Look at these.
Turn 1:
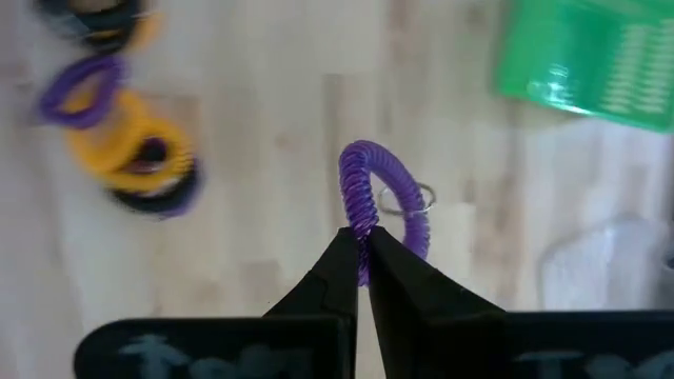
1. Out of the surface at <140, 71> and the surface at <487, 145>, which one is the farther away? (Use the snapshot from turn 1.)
surface at <487, 145>
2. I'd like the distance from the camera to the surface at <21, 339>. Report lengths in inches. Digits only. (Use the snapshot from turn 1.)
8.8
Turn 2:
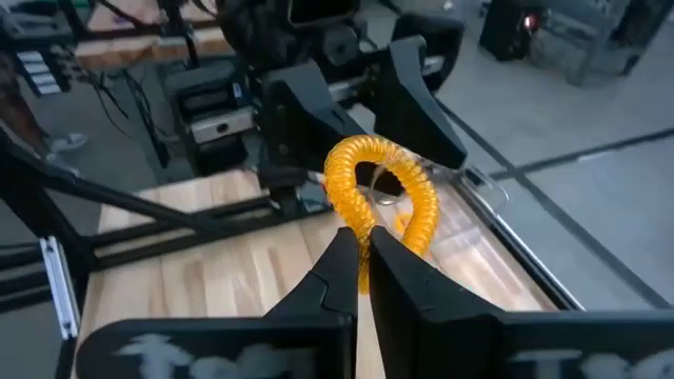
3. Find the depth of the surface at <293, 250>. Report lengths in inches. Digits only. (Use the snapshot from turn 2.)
25.0
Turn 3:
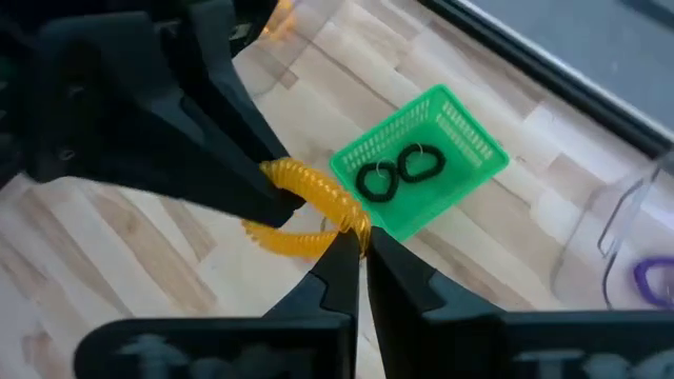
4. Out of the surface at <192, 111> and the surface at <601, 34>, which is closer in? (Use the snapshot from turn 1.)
surface at <192, 111>
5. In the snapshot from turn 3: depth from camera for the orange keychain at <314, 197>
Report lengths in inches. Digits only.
4.4
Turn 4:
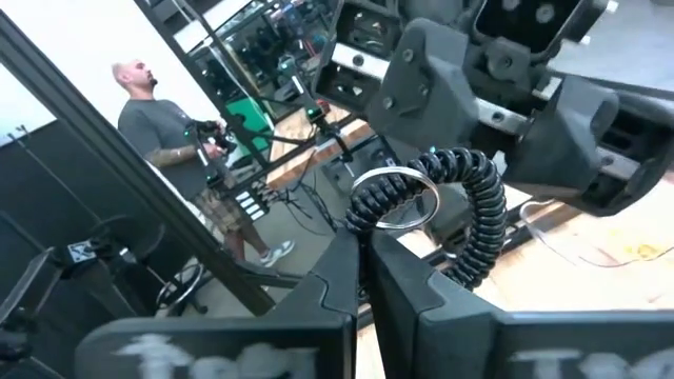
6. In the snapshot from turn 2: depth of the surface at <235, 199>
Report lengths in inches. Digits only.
28.4
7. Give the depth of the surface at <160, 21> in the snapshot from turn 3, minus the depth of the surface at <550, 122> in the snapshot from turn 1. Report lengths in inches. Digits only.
-7.6
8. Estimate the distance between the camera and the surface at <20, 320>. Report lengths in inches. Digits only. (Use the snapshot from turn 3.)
16.5
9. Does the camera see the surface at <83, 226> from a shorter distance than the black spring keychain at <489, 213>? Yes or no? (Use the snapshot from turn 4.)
No
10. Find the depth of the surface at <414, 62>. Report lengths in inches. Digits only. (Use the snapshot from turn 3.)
17.4
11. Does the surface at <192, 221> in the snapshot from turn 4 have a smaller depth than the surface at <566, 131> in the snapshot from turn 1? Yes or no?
No
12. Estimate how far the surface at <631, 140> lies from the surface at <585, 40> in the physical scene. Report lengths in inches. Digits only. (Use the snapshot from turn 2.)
50.4
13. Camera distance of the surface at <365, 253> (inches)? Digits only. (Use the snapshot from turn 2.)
3.8
